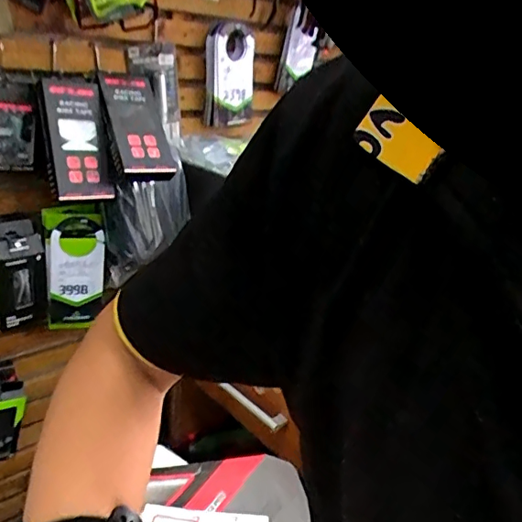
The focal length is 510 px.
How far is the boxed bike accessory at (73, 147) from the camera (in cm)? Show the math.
Opposite edges: (65, 77), (85, 201)
True span ~ 20.7 cm
Span in the image = sqrt((85 - 65)**2 + (201 - 77)**2) = 126 px
Depth = focal length * true span / span in the image = 510 * 20.7 / 126 = 83.8 cm
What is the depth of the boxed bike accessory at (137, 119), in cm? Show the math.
Opposite edges: (116, 74), (152, 180)
True span ~ 19.7 cm
Span in the image = sqrt((152 - 116)**2 + (180 - 74)**2) = 112 px
Depth = focal length * true span / span in the image = 510 * 19.7 / 112 = 89.7 cm
